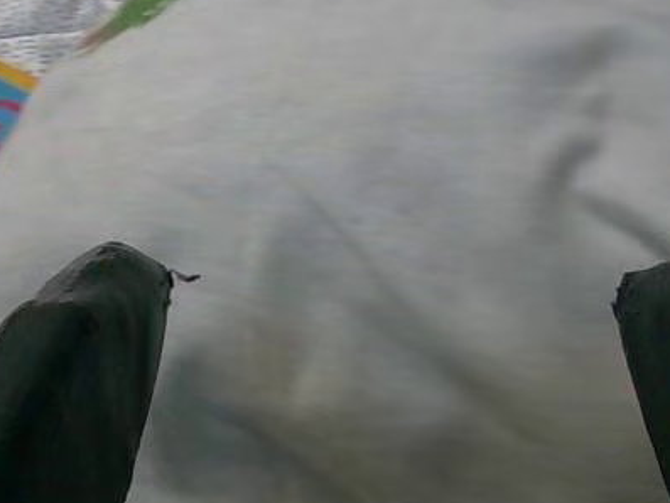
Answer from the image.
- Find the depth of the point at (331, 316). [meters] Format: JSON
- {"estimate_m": 0.152}
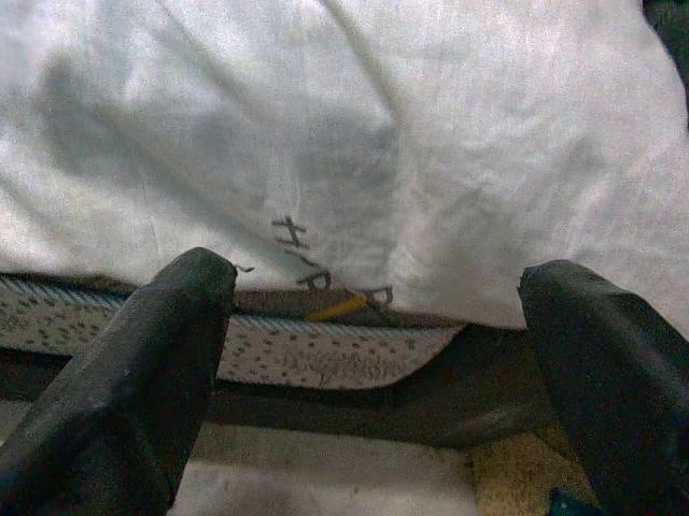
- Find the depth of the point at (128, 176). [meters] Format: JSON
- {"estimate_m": 0.191}
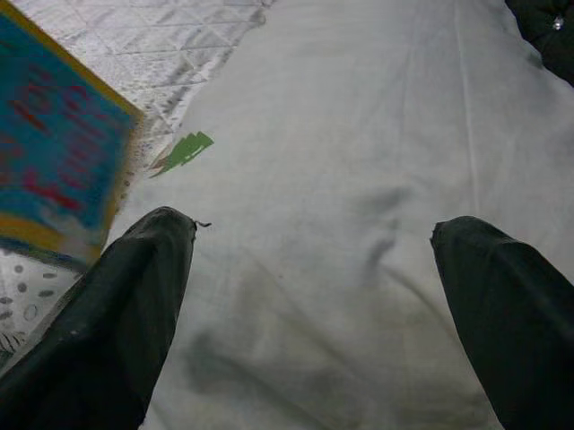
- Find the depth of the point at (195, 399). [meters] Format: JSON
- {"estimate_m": 0.200}
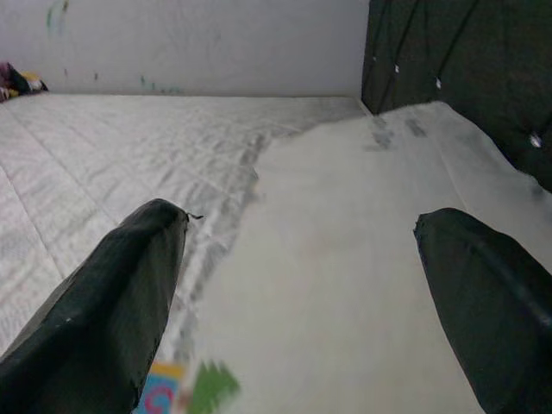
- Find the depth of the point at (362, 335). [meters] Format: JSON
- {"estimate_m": 0.188}
